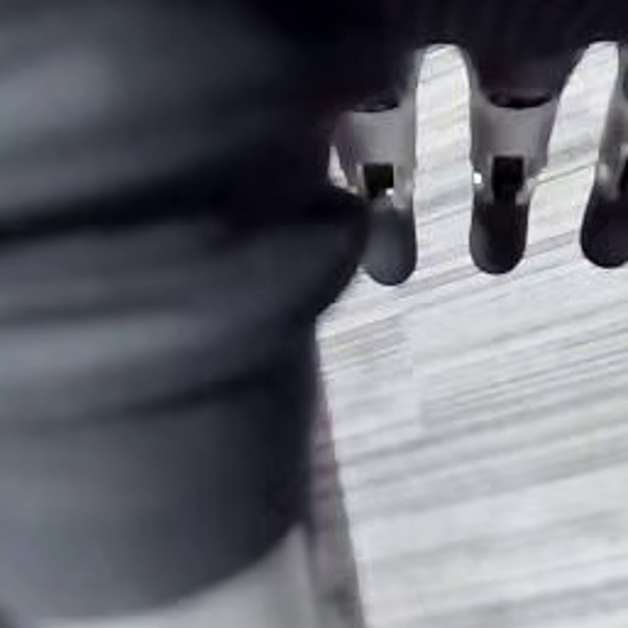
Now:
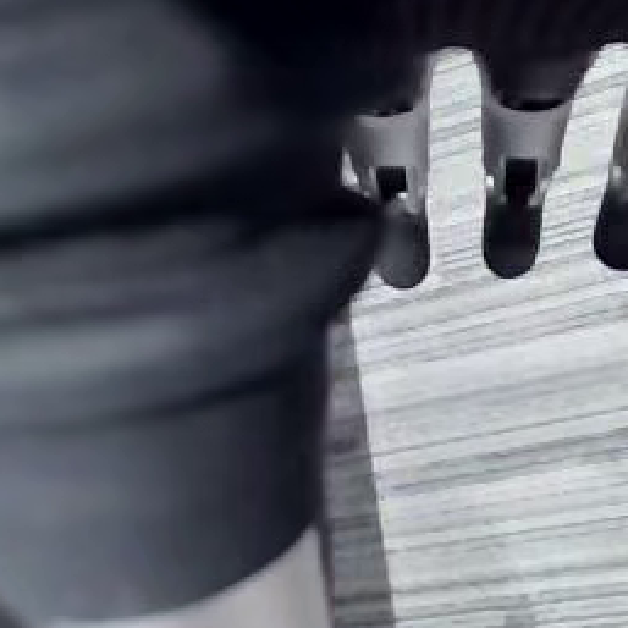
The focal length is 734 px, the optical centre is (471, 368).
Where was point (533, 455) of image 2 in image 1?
[552, 615]
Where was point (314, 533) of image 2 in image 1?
on the gripper
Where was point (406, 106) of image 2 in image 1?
on the gripper
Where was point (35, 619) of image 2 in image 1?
on the gripper
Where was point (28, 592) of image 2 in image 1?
on the gripper
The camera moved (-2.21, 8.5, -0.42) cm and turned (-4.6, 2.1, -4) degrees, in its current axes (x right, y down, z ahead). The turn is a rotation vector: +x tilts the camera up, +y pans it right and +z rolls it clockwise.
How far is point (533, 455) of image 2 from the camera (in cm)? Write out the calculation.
Match in image 1: (552, 615)
Lens distortion: small
Without the rotation = (552, 615) rotated by (4.6, -2.1, 4) degrees = (508, 554)
Disparity in y = 554 - 455 = 99 px
Pixels from centre = 554 - 368 = 186 px
Depth = (focal length * move down - pixels from centre * move ahead) / disparity = (734 * 8.5 - 186 * (-0.42)) / 99 = (6239 - (-78.12)) / 99 = 6317.12 / 99 = 63.8 cm
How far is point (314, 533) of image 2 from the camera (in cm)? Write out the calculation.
Match in image 1: it moves with the camera, so can't triangulate
Estimated depth ~ 7.4 cm
